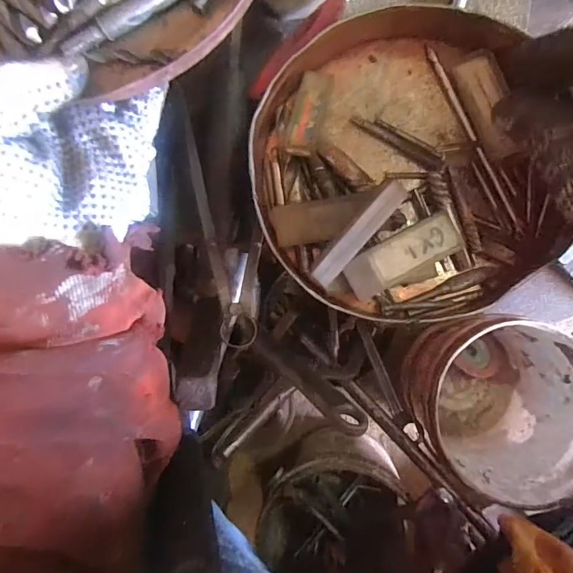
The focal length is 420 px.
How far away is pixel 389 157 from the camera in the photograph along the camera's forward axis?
0.968ft

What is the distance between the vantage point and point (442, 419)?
642 millimetres

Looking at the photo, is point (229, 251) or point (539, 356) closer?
point (229, 251)

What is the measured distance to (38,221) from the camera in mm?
196

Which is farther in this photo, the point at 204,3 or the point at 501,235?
the point at 501,235

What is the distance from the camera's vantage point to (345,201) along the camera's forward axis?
0.902 ft

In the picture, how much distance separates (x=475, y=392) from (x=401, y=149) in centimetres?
48.0

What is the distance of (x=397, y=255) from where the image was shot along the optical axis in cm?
26.4

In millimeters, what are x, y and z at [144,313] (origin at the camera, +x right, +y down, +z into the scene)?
(-80, 14, 243)

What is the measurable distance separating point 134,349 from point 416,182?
216mm

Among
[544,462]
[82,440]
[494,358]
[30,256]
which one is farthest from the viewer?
[494,358]

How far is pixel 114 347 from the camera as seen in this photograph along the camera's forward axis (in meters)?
0.223

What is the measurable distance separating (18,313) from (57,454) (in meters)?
0.072

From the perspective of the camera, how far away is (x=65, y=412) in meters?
0.220

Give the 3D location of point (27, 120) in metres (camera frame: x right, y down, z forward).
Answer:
(-0.122, -0.079, 0.194)

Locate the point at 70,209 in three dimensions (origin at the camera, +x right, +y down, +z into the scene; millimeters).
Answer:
(-108, -40, 210)

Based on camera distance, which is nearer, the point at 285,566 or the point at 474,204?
the point at 474,204

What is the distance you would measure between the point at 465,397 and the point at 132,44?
0.632 m

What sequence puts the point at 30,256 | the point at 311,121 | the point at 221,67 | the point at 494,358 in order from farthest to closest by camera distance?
the point at 494,358 > the point at 221,67 > the point at 311,121 > the point at 30,256

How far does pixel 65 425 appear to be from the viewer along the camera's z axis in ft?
0.725

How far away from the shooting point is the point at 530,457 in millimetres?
544

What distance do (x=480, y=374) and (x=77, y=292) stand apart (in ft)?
1.845

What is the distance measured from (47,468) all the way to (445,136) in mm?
310
